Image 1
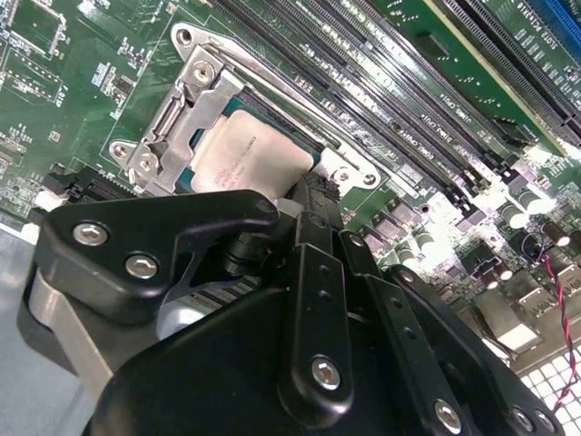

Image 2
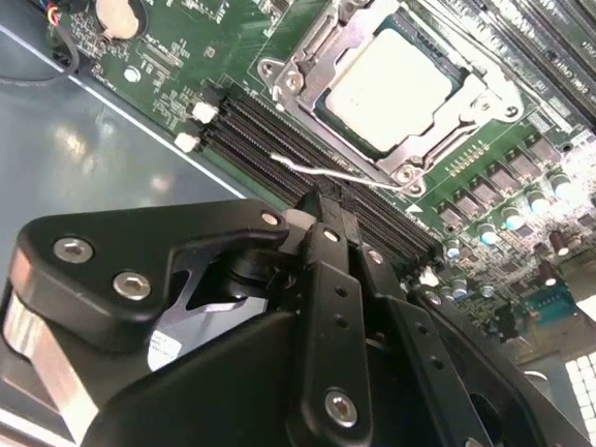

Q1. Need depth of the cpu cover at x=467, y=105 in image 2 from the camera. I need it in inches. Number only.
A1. 6.9

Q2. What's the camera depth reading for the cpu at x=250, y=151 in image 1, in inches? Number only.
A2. 5.8

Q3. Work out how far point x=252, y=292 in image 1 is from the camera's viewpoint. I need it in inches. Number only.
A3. 3.3

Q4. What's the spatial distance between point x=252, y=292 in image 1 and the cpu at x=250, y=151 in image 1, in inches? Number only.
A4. 3.0

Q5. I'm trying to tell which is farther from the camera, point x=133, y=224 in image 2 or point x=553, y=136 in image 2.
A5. point x=553, y=136 in image 2

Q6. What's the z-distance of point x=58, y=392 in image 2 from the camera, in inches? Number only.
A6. 2.6

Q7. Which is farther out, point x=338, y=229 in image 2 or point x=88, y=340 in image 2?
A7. point x=338, y=229 in image 2

